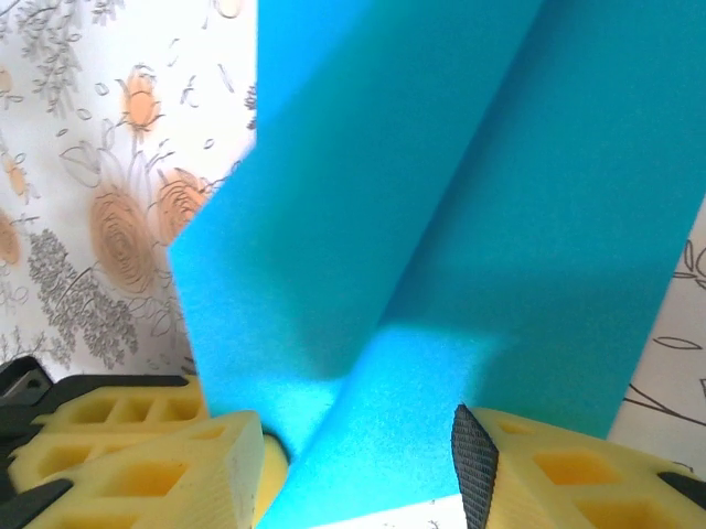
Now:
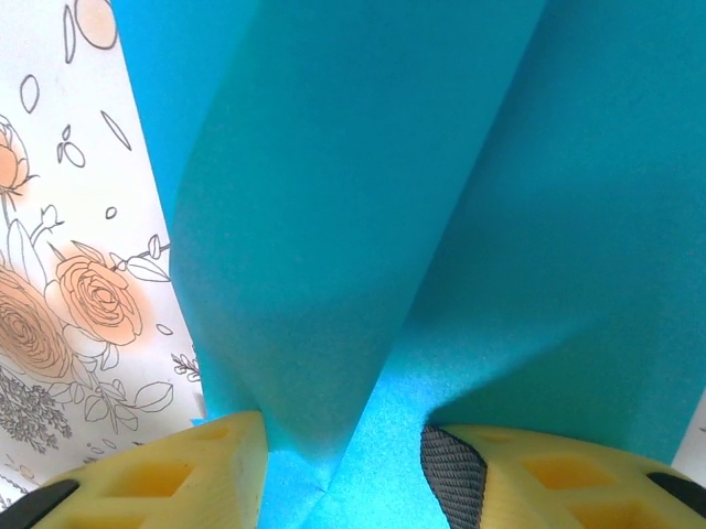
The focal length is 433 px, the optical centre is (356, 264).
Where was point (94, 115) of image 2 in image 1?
[213, 67]
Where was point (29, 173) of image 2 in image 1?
[159, 113]
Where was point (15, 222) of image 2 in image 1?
[140, 153]
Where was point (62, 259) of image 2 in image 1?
[165, 184]
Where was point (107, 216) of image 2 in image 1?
[205, 146]
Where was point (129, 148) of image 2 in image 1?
[232, 92]
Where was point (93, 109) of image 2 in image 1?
[213, 63]
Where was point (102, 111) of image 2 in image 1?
[219, 64]
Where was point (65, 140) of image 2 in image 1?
[189, 87]
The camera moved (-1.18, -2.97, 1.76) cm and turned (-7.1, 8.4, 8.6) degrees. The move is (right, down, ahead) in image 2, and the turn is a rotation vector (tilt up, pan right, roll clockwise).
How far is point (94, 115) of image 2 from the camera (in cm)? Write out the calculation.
In image 1: (213, 67)
Lens distortion: small
Without the rotation = (213, 67) rotated by (7.1, -8.4, -8.6) degrees = (89, 14)
Parallax in y = 14 - 115 = -101 px
Pixels from centre = 14 - 264 = -250 px
Depth = (focal length * move down - pixels from centre * move ahead) / parallax = (433 * (-2.97) - (-250) * 1.76) / (-101) = (-1286.01 - (-440)) / (-101) = -846.01 / (-101) = 8.4 cm
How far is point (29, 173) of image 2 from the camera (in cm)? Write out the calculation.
In image 1: (159, 113)
Lens distortion: small
Without the rotation = (159, 113) rotated by (7.1, -8.4, -8.6) degrees = (35, 74)
Parallax in y = 74 - 173 = -99 px
Pixels from centre = 74 - 264 = -190 px
Depth = (focal length * move down - pixels from centre * move ahead) / parallax = (433 * (-2.97) - (-190) * 1.76) / (-99) = (-1286.01 - (-334.4)) / (-99) = -951.61 / (-99) = 9.6 cm
